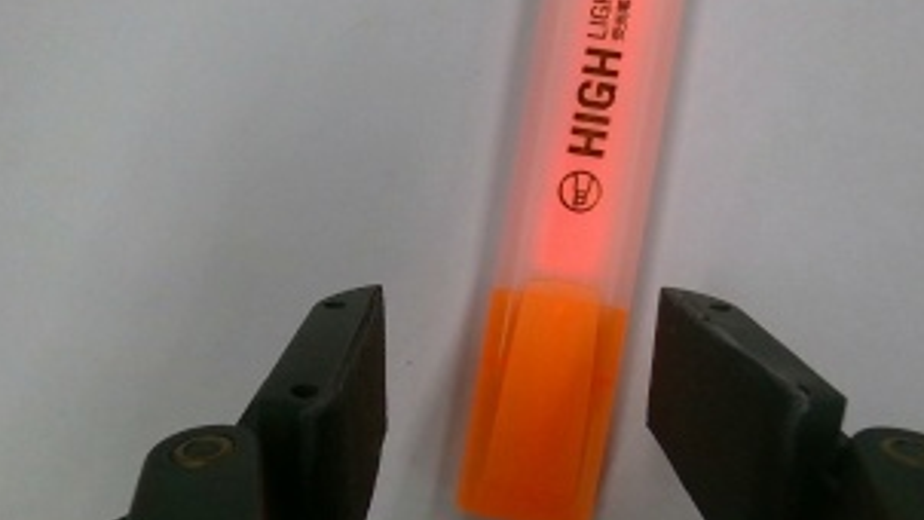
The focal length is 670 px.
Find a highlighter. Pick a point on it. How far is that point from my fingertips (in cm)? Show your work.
Where the fingertips would meet: pixel (534, 378), depth ≈ 11.4 cm
Highlighter: pixel (610, 4), depth ≈ 11.4 cm
Ahead = object depth - fingertip depth = 11.4 - 11.4 = 0.0 cm
Right of the fingertips ≈ 1.3 cm
Down from the fingertips ≈ -6.4 cm
Straight-line distance = √(ahead² + right² + down²) = √(0.0² + 1.3² + (-6.4)²) = 6.5 cm
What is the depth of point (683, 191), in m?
0.126
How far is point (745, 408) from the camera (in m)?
0.078
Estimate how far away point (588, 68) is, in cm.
11.4
